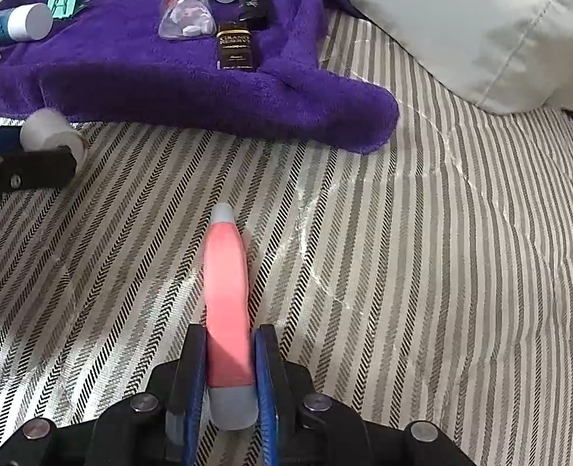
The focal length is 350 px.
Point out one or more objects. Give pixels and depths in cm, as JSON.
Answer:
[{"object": "pink tube", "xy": [227, 310], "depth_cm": 11.9}]

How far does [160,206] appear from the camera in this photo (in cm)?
15.1

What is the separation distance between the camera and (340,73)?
8.59 inches

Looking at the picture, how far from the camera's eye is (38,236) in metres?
0.135

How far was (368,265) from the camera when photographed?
14.7 centimetres

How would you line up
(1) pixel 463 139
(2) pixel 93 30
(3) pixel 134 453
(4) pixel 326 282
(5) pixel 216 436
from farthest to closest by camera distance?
1. (2) pixel 93 30
2. (1) pixel 463 139
3. (4) pixel 326 282
4. (5) pixel 216 436
5. (3) pixel 134 453

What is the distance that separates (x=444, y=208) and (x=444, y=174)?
0.024 meters

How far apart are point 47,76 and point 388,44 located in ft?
0.819

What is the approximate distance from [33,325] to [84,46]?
21.7 cm

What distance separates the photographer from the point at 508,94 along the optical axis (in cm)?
20.4

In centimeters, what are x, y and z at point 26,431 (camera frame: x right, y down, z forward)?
(-5.6, 4.5, 5.2)

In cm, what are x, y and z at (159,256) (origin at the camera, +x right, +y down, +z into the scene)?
(-5.2, 1.0, 13.8)

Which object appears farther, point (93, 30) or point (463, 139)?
point (93, 30)

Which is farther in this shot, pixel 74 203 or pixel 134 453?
pixel 74 203

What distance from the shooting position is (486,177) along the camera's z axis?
0.186 meters

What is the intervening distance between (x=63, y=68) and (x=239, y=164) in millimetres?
111

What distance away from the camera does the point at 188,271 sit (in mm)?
137

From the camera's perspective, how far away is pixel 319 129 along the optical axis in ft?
0.517
